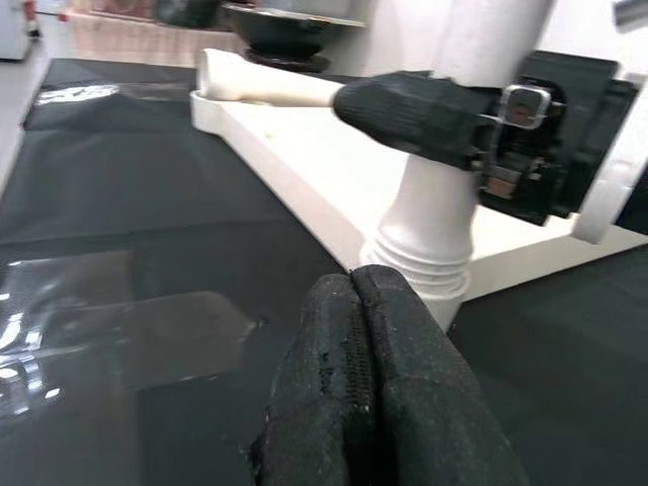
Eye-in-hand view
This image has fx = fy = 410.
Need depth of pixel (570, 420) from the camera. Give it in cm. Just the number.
18.2
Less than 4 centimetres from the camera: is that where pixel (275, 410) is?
No
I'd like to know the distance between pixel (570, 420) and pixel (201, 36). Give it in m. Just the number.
1.078
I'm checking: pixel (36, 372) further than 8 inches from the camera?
No
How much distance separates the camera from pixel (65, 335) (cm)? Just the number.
17.6
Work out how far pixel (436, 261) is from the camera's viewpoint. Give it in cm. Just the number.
17.1
